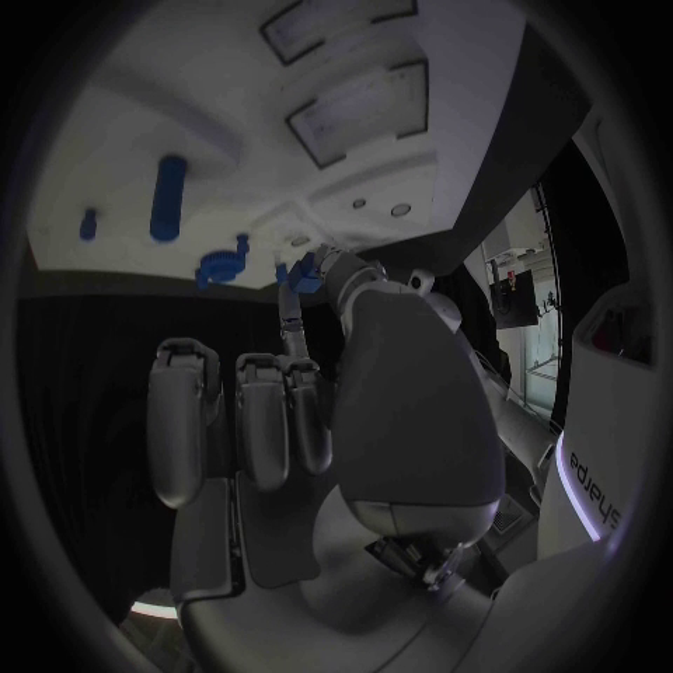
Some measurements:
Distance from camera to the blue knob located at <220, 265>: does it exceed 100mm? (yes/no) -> yes
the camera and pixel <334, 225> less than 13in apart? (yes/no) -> yes
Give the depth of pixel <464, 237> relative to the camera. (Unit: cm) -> 27.3cm
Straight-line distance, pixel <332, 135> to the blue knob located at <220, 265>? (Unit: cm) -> 19.2cm
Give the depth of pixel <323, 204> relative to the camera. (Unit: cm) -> 15.8cm
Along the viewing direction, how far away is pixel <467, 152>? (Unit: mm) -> 99mm
